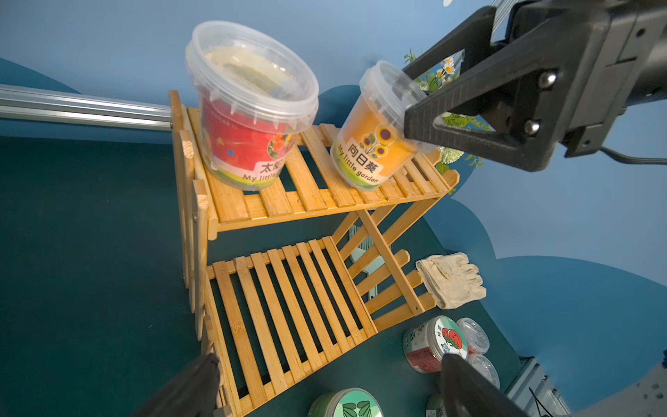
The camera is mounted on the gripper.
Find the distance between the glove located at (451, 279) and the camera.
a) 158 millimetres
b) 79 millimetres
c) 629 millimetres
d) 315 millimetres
c) 629 millimetres
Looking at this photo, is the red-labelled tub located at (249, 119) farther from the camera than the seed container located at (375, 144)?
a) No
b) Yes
a) No
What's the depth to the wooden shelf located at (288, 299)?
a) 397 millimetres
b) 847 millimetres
a) 397 millimetres
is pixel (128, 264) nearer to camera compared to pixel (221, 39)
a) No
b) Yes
a) No
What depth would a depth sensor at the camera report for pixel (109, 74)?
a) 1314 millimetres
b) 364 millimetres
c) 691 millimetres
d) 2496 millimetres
b) 364 millimetres
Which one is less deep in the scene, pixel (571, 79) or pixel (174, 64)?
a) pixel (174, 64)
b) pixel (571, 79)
b) pixel (571, 79)
